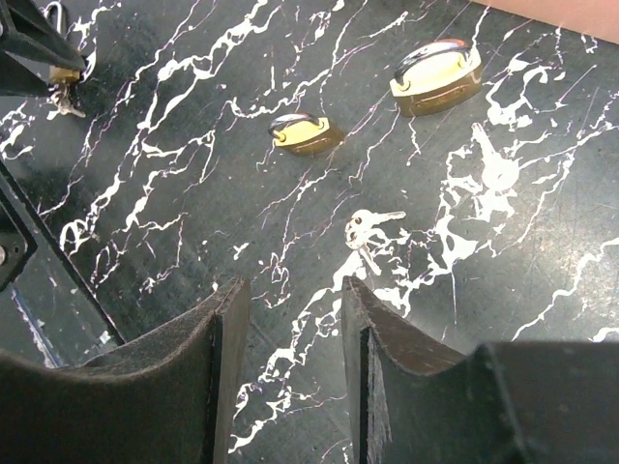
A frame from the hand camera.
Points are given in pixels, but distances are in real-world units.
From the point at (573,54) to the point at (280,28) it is 190 mm.
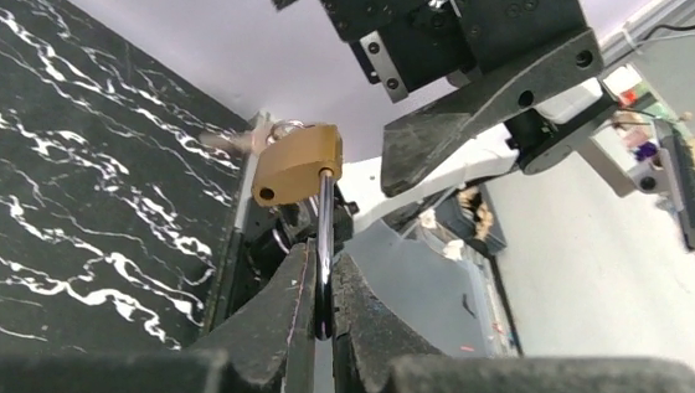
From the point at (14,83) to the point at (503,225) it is 2984 mm.
